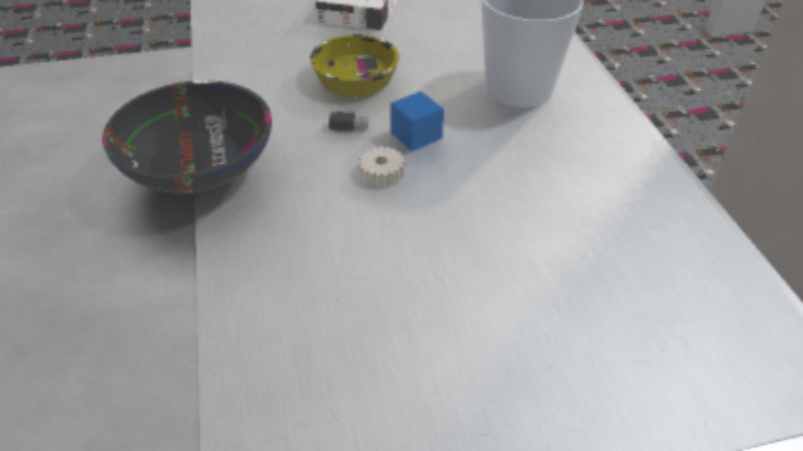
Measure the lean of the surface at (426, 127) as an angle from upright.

~1 deg

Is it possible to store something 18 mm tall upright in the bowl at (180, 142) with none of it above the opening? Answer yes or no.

yes

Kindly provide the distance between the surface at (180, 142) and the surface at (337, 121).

~126 mm

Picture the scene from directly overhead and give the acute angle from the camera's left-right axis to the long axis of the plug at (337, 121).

~4 deg

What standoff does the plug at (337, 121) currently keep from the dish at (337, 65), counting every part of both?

~32 mm

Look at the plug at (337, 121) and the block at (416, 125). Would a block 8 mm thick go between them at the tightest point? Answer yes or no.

yes

